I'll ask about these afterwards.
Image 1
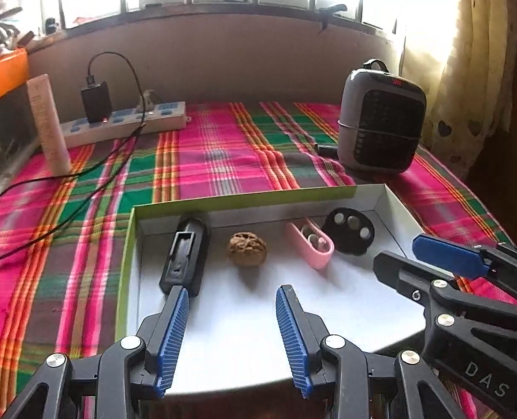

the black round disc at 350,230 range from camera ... 213 mm.
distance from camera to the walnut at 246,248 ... 185 mm.
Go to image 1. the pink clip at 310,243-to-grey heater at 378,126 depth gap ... 78 mm.
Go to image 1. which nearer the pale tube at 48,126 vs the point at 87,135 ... The pale tube at 48,126.
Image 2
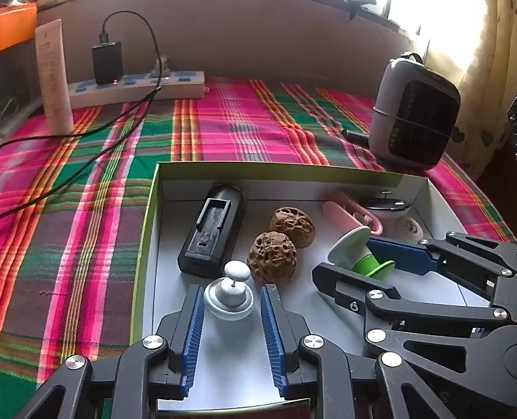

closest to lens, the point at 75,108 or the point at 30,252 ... The point at 30,252.
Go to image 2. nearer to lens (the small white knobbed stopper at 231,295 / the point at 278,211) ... The small white knobbed stopper at 231,295.
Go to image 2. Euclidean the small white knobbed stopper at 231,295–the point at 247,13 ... 522 mm.
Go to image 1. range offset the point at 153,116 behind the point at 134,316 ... 227 mm.
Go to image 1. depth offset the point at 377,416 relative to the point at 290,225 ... -103 mm.
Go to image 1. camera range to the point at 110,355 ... 62 mm.
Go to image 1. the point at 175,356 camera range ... 79 mm.
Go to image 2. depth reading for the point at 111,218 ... 166 mm.
